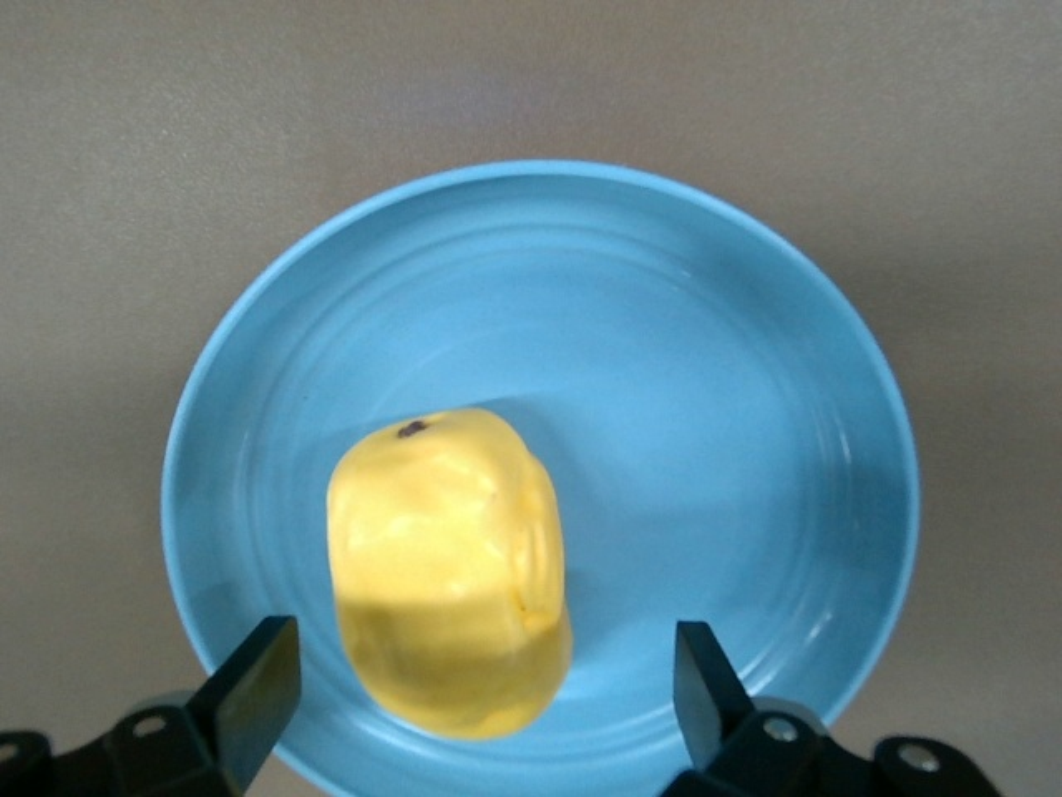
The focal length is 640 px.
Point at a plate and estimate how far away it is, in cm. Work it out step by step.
Location: (702, 394)
Endpoints: (163, 479), (916, 479)
Span in pixels = 916 - 163 = 753 px
True span ≈ 18.9 cm
Distance from the camera = focal length × true span / span in pixels = 640 × 18.9 / 753 = 16.1 cm
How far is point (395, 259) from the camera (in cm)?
16.2
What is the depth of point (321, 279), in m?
0.158
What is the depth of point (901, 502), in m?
0.164
